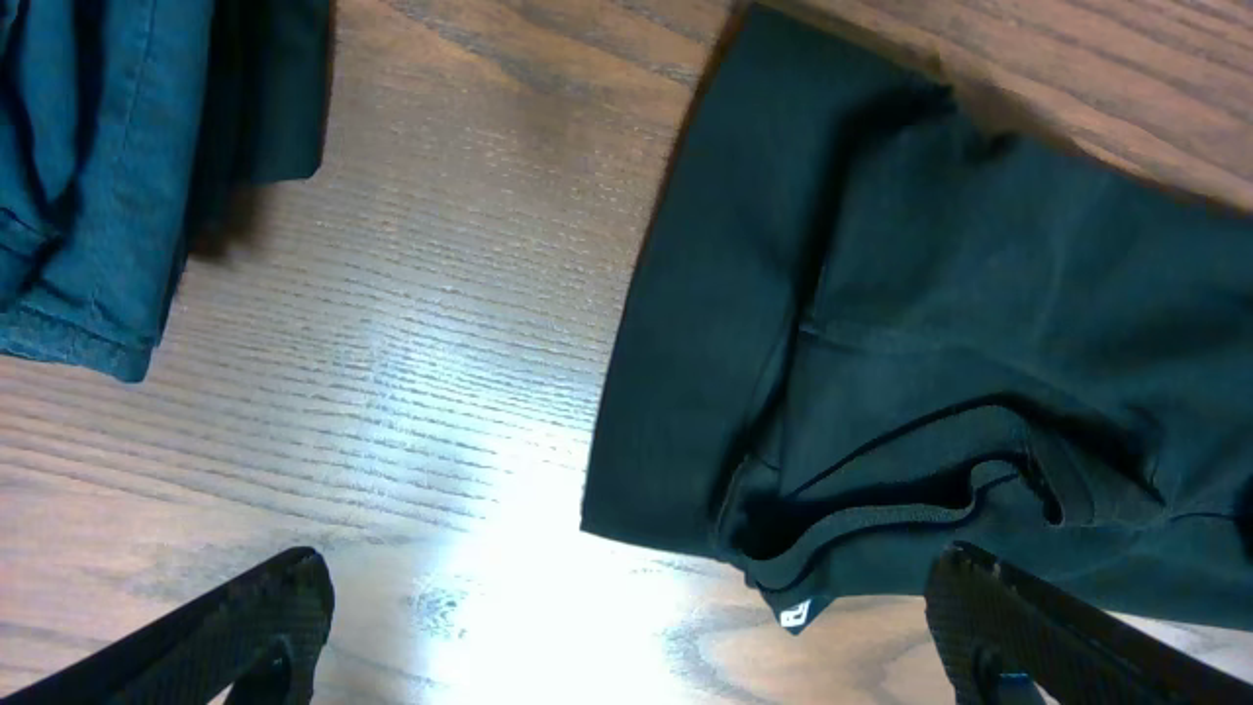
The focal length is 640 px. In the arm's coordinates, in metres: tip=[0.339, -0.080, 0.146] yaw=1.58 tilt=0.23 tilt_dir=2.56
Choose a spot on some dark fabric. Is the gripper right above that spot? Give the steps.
Dark fabric: at (932, 363)
Where the gripper would land: (575, 334)
Error right in the picture ≈ 0.142 m
Error up in the picture ≈ -0.012 m
Picture right, in the arm's axes = (cos(yaw), sin(yaw)) = (cos(1.58), sin(1.58)) = (-0.009, 1.000)
Picture up, in the arm's axes = (-sin(yaw), cos(yaw)) = (-1.000, -0.009)
Move = error right · picture right + error up · picture up = 0.142 · (-0.009, 1.000) + (-0.012) · (-1.000, -0.009) = (0.011, 0.142) m
New position = tip + move = (0.339, -0.080) + (0.011, 0.142) = (0.350, 0.062) m
Distance to move = √(0.011² + 0.142²) = 0.142 m
Lined up (within 0.02 m)? 0.142 ≥ 0.02, so no
